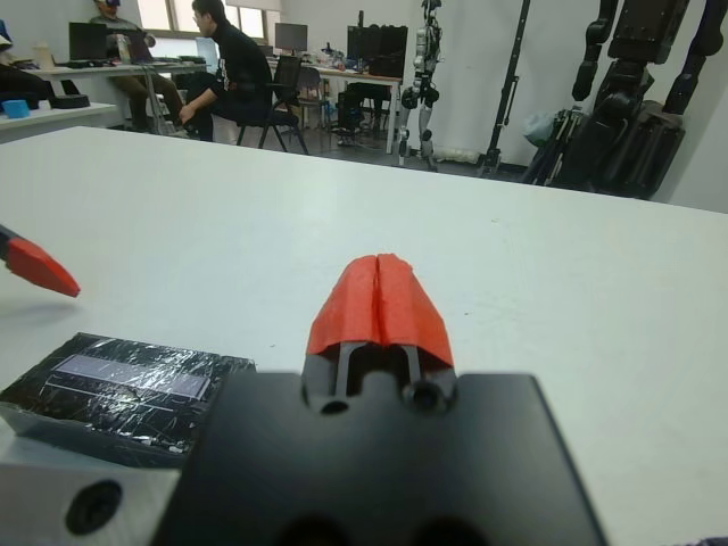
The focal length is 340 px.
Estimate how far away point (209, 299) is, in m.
0.269
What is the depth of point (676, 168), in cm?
246.4
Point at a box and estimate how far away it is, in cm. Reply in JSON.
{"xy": [117, 400], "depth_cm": 15.9}
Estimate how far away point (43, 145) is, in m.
0.639
